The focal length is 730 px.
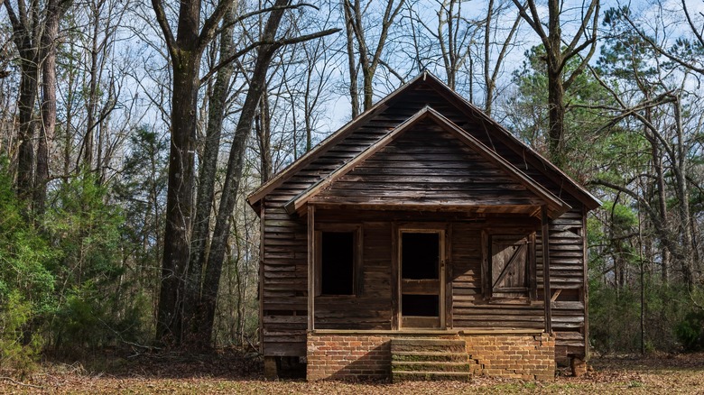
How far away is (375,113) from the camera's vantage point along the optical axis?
15500mm

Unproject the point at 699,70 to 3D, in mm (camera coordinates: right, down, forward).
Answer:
(7164, -2618, 15086)

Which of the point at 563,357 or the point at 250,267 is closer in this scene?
the point at 563,357

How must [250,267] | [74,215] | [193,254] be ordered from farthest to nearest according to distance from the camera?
[250,267] > [193,254] > [74,215]

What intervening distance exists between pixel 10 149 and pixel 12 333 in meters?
8.04

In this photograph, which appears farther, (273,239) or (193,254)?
(193,254)

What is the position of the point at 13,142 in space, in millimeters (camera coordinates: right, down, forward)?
(-10587, -1734, 22828)

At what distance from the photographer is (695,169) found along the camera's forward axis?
33719mm

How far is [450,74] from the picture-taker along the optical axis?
2977 cm

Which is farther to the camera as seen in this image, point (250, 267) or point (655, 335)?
point (250, 267)

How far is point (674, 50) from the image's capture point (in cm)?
1994

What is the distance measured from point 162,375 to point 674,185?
21.8m

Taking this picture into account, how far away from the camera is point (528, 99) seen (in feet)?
107

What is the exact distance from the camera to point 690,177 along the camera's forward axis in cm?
2981

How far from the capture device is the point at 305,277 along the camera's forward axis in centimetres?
1488

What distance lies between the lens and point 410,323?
1513cm

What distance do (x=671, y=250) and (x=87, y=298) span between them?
55.9ft

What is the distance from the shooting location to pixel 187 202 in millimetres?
18375

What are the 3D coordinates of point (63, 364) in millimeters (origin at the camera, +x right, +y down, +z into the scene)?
(-5685, 3301, 14406)

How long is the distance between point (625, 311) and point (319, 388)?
1335 centimetres

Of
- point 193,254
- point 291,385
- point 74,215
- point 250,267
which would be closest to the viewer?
point 291,385

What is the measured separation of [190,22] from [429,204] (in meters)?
8.75

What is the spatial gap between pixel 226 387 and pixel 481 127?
24.7ft
